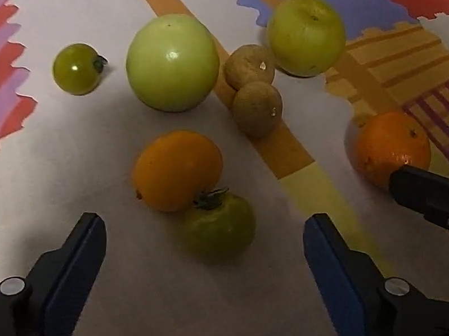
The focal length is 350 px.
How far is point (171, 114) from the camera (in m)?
0.181
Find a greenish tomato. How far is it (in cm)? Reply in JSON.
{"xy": [218, 224], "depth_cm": 12.1}
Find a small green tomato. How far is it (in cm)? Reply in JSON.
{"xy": [76, 68], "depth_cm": 17.0}
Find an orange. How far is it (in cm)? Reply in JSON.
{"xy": [176, 169], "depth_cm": 13.1}
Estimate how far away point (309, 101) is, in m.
0.197
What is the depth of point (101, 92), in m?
0.186
